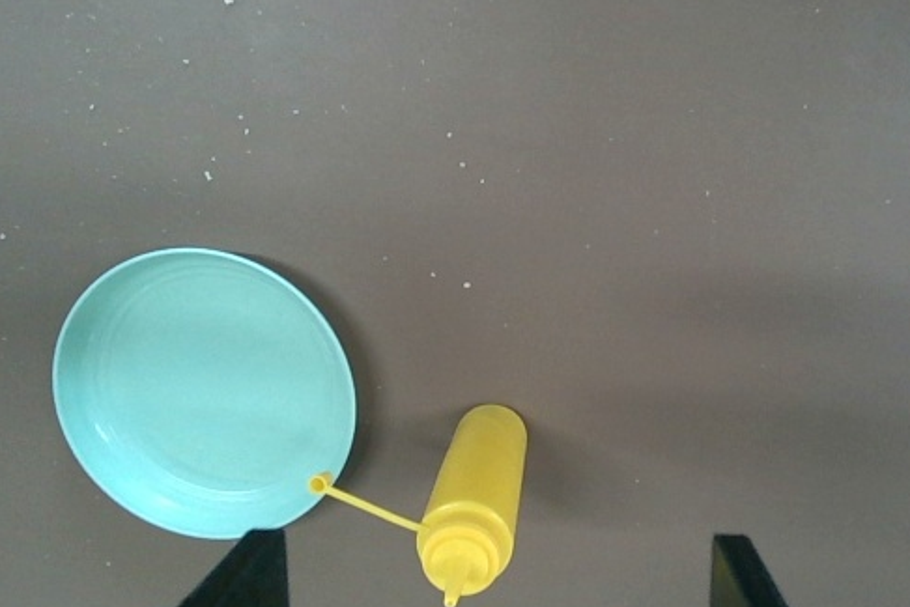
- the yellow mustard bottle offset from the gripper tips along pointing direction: 17.7 centimeters.
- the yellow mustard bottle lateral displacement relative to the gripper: 2.9 centimeters to the left.
